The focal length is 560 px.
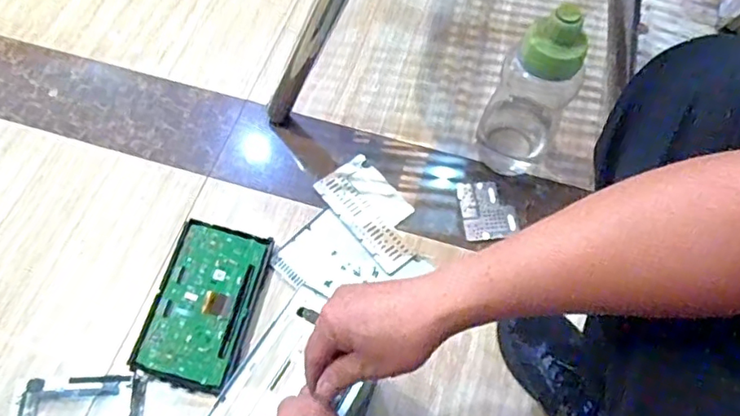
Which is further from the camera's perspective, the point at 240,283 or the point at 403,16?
the point at 403,16

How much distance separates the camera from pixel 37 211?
83.3 cm

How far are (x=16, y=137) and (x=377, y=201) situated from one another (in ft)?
1.885

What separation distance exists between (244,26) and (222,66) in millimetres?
92

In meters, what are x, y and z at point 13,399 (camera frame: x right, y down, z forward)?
(-0.430, 0.231, 0.678)

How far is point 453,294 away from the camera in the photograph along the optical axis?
1.214 feet

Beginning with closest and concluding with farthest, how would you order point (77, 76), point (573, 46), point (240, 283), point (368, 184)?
point (573, 46) < point (240, 283) < point (368, 184) < point (77, 76)

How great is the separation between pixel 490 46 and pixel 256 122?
43.4 centimetres

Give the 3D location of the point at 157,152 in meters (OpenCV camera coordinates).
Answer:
(-0.327, -0.085, 0.865)

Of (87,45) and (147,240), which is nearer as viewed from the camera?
(147,240)

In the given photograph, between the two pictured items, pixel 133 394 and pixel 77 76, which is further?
pixel 77 76

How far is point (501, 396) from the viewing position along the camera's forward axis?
2.316ft

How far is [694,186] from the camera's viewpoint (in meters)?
0.315

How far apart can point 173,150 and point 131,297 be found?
23.5 cm

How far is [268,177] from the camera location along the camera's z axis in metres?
0.848

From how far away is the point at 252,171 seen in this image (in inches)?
33.61

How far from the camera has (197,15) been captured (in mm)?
1010

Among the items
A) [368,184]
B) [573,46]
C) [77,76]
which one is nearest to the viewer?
[573,46]

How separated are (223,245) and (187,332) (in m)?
0.125

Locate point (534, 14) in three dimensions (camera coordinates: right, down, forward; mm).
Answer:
(304, -358, 1041)

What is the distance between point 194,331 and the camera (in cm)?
70.9

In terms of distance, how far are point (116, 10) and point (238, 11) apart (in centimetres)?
21.5

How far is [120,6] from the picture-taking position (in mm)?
1012
